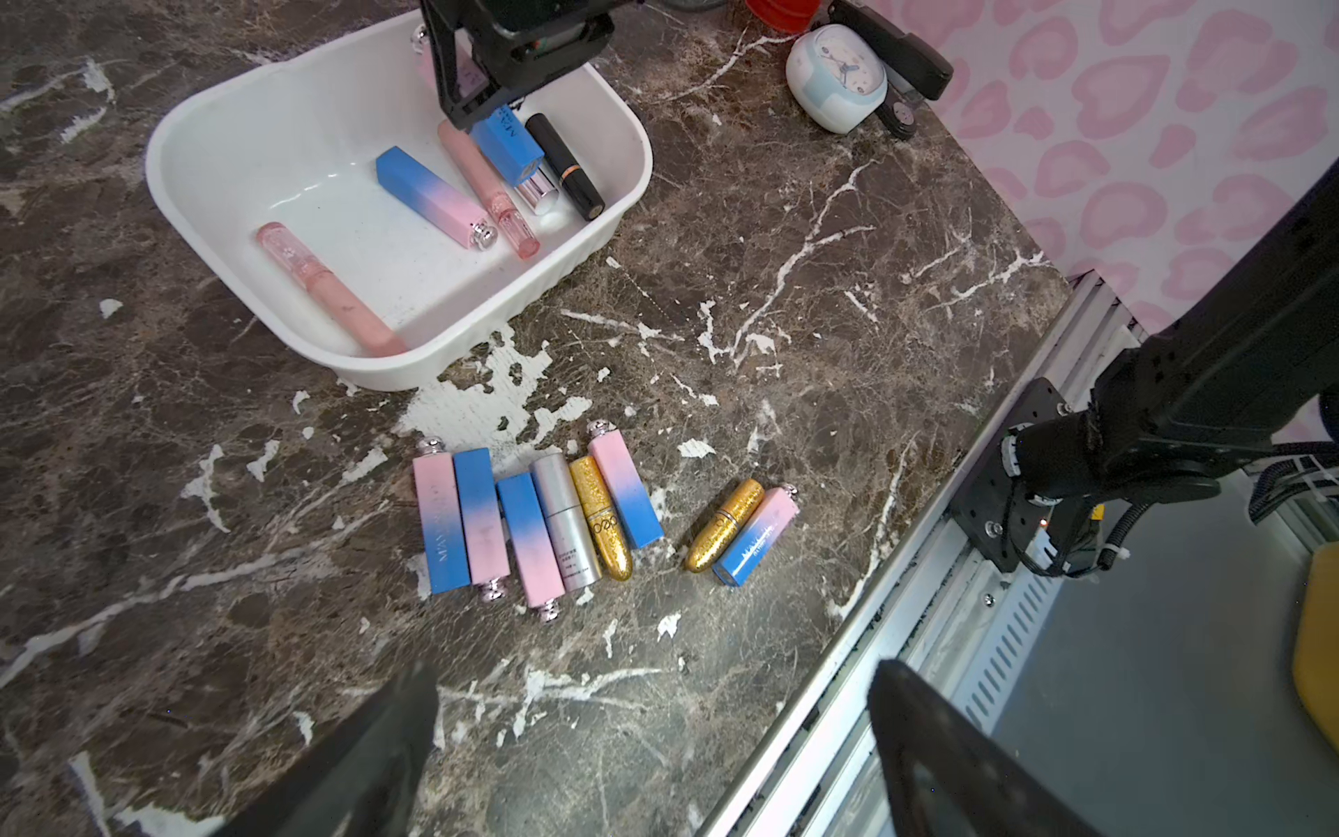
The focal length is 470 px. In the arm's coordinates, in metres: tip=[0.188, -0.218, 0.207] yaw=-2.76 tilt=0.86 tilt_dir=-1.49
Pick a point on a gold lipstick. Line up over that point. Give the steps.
Gold lipstick: pixel (718, 533)
Going straight down, the gripper lands at: (543, 624)
Error right in the image ≈ 0.106 m
Error up in the image ≈ 0.050 m
Image right, in the arm's axes = (cos(yaw), sin(yaw)) = (cos(-2.76), sin(-2.76)) = (-0.928, -0.372)
Image up, in the arm's axes = (-sin(yaw), cos(yaw)) = (0.372, -0.928)
Move = error right * image right + error up * image up = 0.106 * (-0.928, -0.372) + 0.050 * (0.372, -0.928) = (-0.080, -0.086) m
Goal = tip + move = (0.188, -0.218) + (-0.080, -0.086) = (0.108, -0.304) m
Distance to move = sqrt((-0.080)^2 + (-0.086)^2) = 0.117 m
Lined up to begin with (within 0.02 m)? 0.117 >= 0.02, so no
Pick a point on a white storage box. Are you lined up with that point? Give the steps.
White storage box: pixel (262, 152)
Going straight down, the gripper lands at: (543, 624)
Error right in the image ≈ -0.176 m
Error up in the image ≈ 0.235 m
Image right, in the arm's axes = (cos(yaw), sin(yaw)) = (cos(-2.76), sin(-2.76)) = (-0.928, -0.372)
Image up, in the arm's axes = (-sin(yaw), cos(yaw)) = (0.372, -0.928)
Move = error right * image right + error up * image up = -0.176 * (-0.928, -0.372) + 0.235 * (0.372, -0.928) = (0.251, -0.153) m
Goal = tip + move = (0.188, -0.218) + (0.251, -0.153) = (0.439, -0.371) m
Distance to move = sqrt(0.251^2 + (-0.153)^2) = 0.294 m
Lined up (within 0.02 m)? 0.294 >= 0.02, so no
